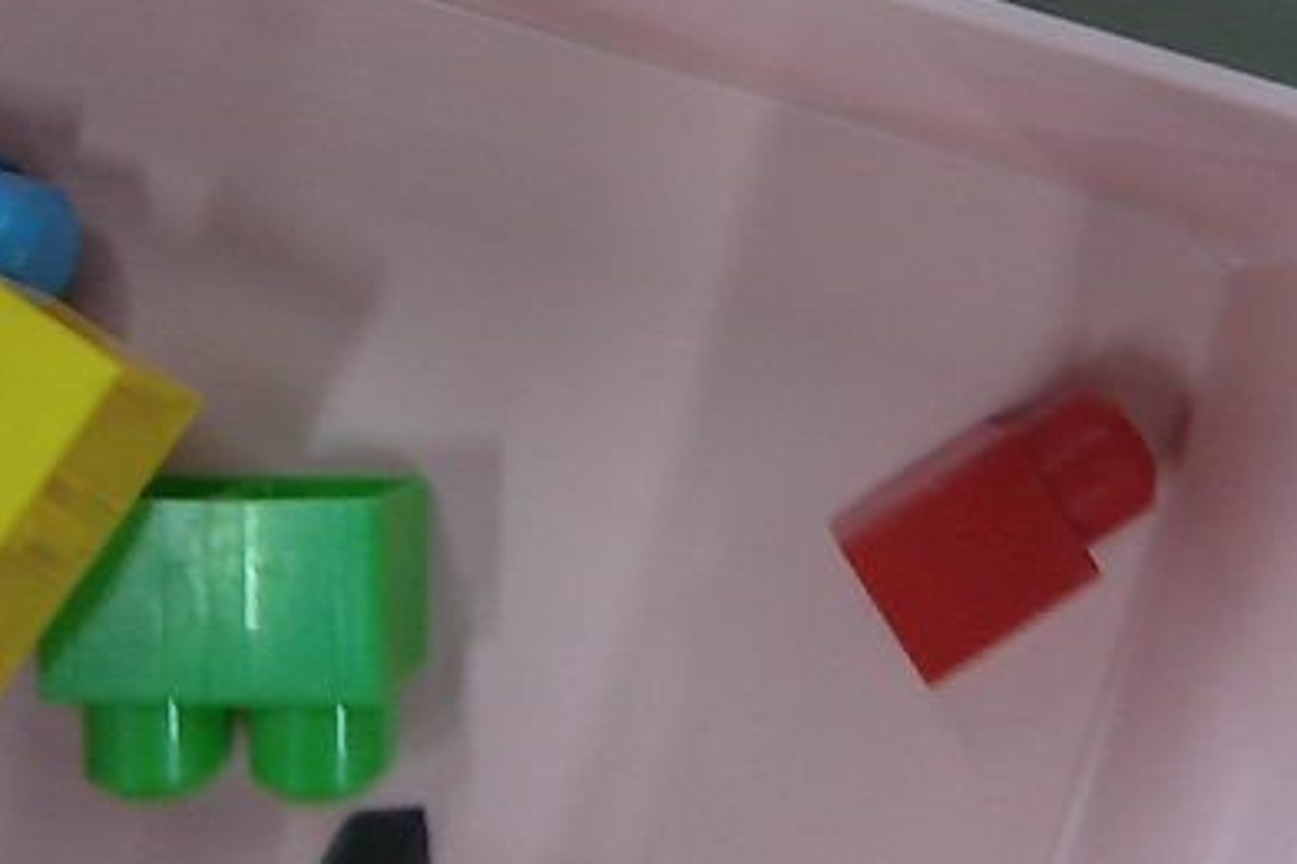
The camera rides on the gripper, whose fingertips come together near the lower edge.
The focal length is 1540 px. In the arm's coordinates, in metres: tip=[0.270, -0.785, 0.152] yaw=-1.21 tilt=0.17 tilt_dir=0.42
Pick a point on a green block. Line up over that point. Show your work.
Green block: pixel (259, 597)
Going straight down, the gripper lands at: (854, 622)
Error right in the image ≈ -0.107 m
Error up in the image ≈ 0.011 m
Image right, in the arm's axes = (cos(yaw), sin(yaw)) = (cos(-1.21), sin(-1.21)) = (0.353, -0.936)
Image up, in the arm's axes = (-sin(yaw), cos(yaw)) = (0.936, 0.353)
Move = error right × image right + error up × image up = -0.107 × (0.353, -0.936) + 0.011 × (0.936, 0.353) = (-0.027, 0.104) m
Goal = tip + move = (0.270, -0.785) + (-0.027, 0.104) = (0.243, -0.681) m
Length of the move = √((-0.027)² + 0.104²) = 0.107 m
Lined up already (within 0.02 m)? 0.107 ≥ 0.02, so no
